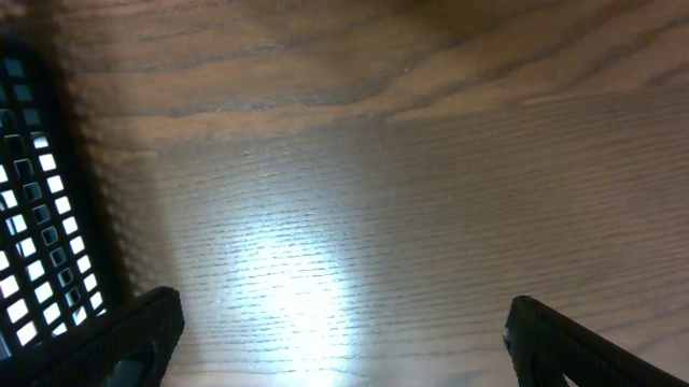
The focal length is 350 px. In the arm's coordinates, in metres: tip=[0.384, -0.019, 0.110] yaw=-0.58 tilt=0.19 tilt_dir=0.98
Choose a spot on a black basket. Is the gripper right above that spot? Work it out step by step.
Black basket: at (60, 288)
Spot straight below the gripper: (342, 202)
Error right in the image ≈ -0.149 m
Error up in the image ≈ -0.037 m
Image right, in the arm's axes = (cos(yaw), sin(yaw)) = (cos(-0.58), sin(-0.58)) = (0.836, -0.548)
Image up, in the arm's axes = (-sin(yaw), cos(yaw)) = (0.548, 0.836)
Move = error right × image right + error up × image up = -0.149 × (0.836, -0.548) + (-0.037) × (0.548, 0.836) = (-0.145, 0.051) m
New position = tip + move = (0.384, -0.019) + (-0.145, 0.051) = (0.239, 0.032) m
Distance to move = √((-0.145)² + 0.051²) = 0.154 m
Lined up (within 0.02 m)? 0.154 ≥ 0.02, so no
